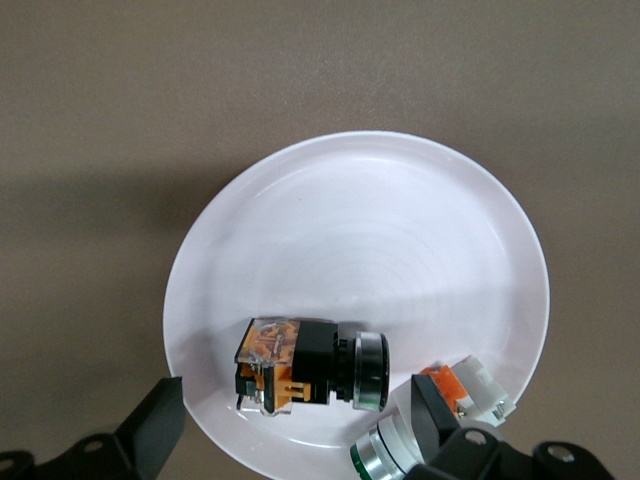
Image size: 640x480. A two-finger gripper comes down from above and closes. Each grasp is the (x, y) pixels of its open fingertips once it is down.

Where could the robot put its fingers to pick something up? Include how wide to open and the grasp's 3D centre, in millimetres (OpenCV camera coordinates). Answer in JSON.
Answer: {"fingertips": [[231, 383], [392, 326]], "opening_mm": 85, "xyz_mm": [-5, 57, 193]}

